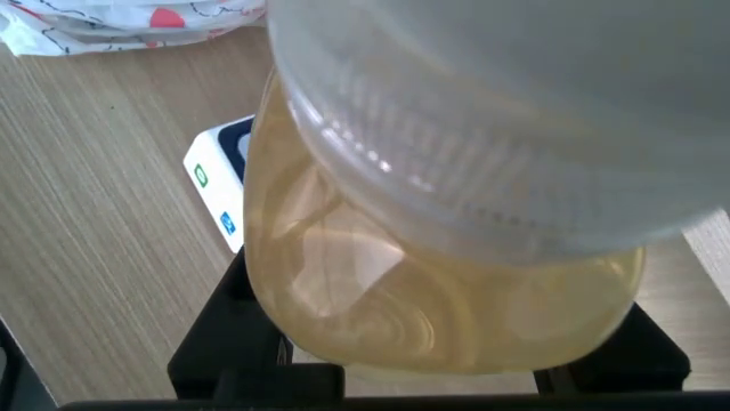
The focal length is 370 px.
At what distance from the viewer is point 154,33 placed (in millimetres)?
322

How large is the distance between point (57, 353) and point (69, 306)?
0.098 feet

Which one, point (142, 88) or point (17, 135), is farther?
point (142, 88)

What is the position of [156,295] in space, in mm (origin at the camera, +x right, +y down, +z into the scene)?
(-158, 70, 283)

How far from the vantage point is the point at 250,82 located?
15.68 inches

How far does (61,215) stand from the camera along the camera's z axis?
26.8 centimetres

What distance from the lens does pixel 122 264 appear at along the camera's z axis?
27.8 cm

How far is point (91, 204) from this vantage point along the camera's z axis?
0.919 ft

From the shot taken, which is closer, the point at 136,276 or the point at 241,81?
the point at 136,276

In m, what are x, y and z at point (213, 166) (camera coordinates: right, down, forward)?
(-0.116, -0.029, 0.290)

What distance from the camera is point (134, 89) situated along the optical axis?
1.074ft

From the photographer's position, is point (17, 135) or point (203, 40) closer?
point (17, 135)

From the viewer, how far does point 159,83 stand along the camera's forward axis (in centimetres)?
34.2

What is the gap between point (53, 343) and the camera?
0.242 meters

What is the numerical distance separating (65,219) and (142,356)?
0.114 meters

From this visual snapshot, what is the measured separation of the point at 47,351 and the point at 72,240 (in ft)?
0.244

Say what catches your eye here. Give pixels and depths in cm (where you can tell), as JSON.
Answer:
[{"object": "bottle", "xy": [444, 263]}, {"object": "scanner", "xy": [222, 182], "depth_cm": 28.9}]
